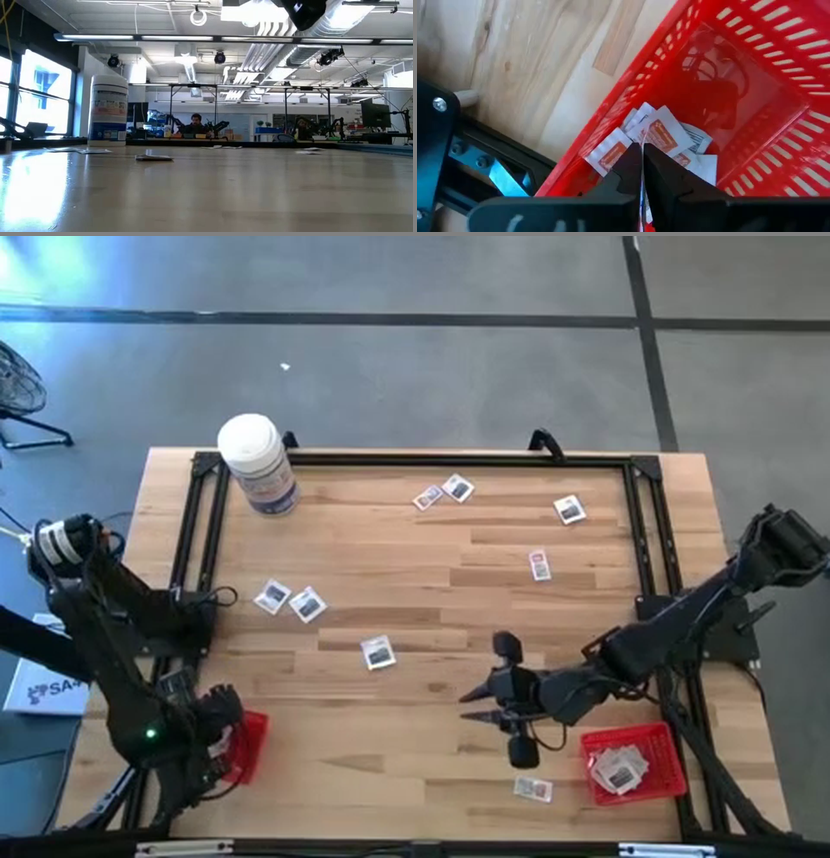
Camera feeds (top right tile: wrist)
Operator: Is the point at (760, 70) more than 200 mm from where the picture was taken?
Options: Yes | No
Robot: No
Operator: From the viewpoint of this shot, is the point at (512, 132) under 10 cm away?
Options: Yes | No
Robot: No
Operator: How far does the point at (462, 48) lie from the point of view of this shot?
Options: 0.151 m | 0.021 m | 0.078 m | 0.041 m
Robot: 0.151 m
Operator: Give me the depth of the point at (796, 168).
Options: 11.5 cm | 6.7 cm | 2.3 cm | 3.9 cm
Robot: 11.5 cm
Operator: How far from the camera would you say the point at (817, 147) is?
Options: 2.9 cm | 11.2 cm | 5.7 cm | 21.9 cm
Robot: 11.2 cm
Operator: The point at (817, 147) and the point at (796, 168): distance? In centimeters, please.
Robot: 1.6 cm
